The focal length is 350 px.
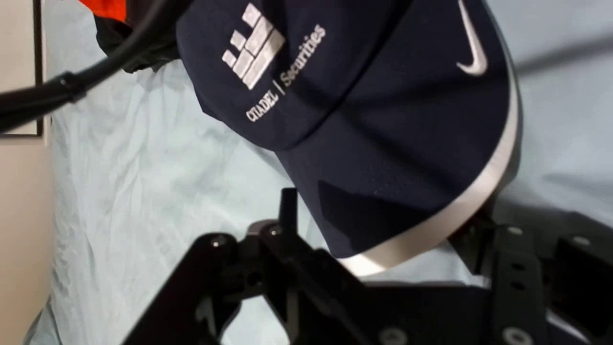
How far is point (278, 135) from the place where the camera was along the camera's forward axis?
18.2cm

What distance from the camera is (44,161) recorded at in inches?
54.74

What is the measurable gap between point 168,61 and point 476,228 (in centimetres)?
37.7

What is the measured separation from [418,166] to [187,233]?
0.325 metres

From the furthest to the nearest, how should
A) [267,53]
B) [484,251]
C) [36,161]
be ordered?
[36,161] > [267,53] > [484,251]

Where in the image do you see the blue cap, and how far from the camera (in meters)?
[383,129], 0.149 meters

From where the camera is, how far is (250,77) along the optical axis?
17.2cm

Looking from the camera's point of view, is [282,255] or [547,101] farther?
[547,101]

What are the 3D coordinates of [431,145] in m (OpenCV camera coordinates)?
(0.048, -0.011, 0.138)

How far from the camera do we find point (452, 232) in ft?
0.501

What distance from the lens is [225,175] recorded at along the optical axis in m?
0.323

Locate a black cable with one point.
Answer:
[72, 86]

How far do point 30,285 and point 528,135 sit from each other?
1810 millimetres

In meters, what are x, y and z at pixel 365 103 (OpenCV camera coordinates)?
(0.025, -0.031, 0.153)

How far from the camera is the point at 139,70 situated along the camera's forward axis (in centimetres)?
43.6

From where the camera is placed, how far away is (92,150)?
72.1 centimetres

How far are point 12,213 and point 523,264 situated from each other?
1719mm

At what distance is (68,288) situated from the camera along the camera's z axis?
3.493ft

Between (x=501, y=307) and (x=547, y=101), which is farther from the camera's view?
(x=547, y=101)
